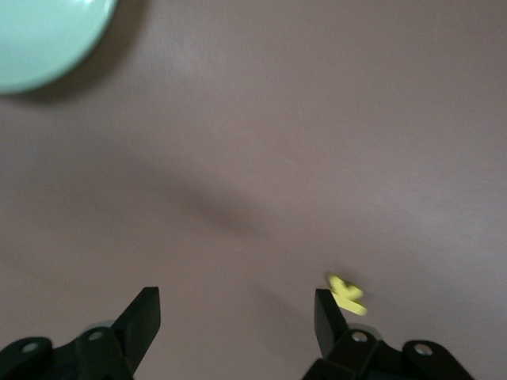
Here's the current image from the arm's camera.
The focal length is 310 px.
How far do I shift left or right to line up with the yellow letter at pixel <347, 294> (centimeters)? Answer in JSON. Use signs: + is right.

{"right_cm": 8}

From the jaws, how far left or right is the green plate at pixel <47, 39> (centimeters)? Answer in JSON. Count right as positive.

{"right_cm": -15}

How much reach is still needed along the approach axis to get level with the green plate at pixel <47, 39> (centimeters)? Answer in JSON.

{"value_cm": 8}

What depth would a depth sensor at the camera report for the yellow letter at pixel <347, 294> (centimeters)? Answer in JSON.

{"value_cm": 25}

